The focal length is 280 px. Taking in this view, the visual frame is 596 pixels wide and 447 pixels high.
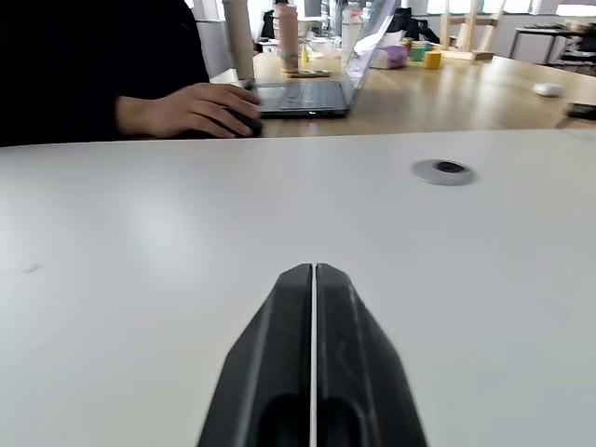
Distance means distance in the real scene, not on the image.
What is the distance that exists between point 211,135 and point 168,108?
0.073m

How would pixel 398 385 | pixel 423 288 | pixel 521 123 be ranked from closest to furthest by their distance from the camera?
pixel 398 385 < pixel 423 288 < pixel 521 123

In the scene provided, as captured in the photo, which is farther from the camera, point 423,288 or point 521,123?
point 521,123

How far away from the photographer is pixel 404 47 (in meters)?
0.860

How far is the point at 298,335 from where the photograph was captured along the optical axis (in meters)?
0.063

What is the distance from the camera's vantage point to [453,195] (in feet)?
0.800

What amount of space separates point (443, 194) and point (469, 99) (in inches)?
15.70

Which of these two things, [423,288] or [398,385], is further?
[423,288]

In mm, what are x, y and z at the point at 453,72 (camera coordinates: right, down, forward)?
(389, -446, 739)

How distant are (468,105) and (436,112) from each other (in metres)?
0.073

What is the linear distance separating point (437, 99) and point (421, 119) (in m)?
0.137

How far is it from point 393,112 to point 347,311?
495 millimetres

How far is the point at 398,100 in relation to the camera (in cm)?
53.8

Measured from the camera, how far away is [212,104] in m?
0.390

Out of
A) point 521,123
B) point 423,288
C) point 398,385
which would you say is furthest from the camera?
point 521,123

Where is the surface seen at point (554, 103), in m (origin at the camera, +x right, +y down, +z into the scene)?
(0.430, -0.238, 0.479)

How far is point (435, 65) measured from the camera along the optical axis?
2.614 ft

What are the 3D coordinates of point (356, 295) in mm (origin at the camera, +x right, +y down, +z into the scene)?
(14, 15, 77)

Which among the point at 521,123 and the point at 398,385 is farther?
the point at 521,123

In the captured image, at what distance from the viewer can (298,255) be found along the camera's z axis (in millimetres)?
191

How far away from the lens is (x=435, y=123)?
0.425 meters

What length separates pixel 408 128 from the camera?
0.413 metres

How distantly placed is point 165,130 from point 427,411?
447 millimetres
